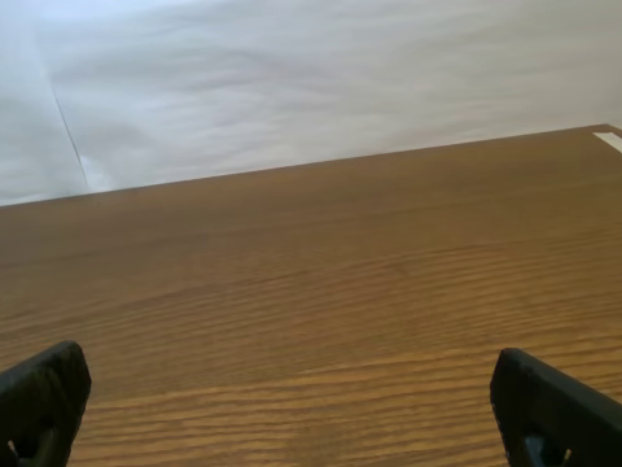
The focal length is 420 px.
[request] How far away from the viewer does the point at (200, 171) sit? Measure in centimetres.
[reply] 61.0 centimetres.
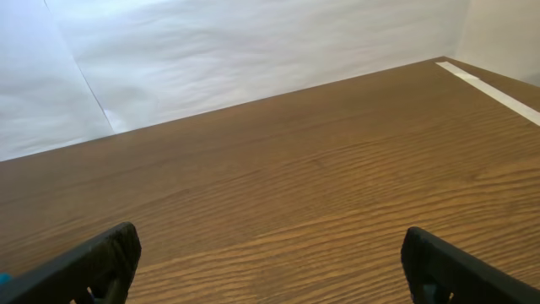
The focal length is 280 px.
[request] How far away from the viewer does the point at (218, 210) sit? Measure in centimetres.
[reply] 35.6 centimetres.
